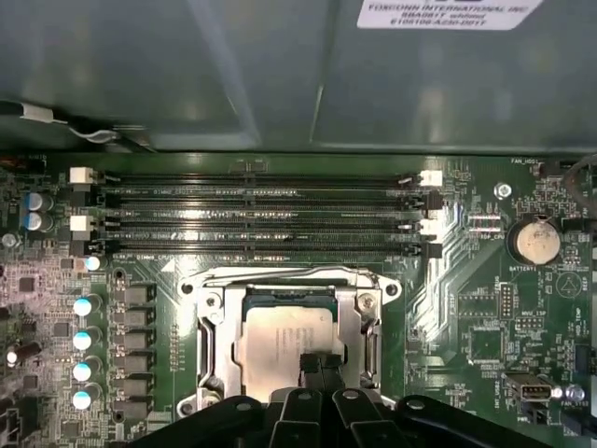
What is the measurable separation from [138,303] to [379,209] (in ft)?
0.39

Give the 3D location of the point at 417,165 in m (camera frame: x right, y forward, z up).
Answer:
(0.056, 0.170, 0.029)

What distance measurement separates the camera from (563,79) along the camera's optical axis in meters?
0.09

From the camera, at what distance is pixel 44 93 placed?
11.3 cm

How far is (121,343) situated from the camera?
0.17 m

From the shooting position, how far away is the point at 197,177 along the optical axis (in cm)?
16.9

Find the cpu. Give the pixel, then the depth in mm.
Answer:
(281, 339), 163 mm

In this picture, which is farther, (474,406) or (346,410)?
(474,406)

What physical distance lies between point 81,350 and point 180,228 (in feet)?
0.24

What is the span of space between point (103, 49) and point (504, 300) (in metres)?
0.18

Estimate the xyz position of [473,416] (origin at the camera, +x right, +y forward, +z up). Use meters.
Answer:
(0.048, 0.100, -0.051)

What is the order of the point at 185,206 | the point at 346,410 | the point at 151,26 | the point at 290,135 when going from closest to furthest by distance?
the point at 151,26
the point at 346,410
the point at 290,135
the point at 185,206

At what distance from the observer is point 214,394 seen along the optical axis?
0.16 metres

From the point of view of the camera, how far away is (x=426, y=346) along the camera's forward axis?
0.17m

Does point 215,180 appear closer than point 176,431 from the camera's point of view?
No

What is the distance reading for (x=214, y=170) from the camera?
0.17m

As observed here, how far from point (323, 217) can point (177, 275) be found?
0.236 feet

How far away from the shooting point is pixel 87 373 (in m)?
0.16
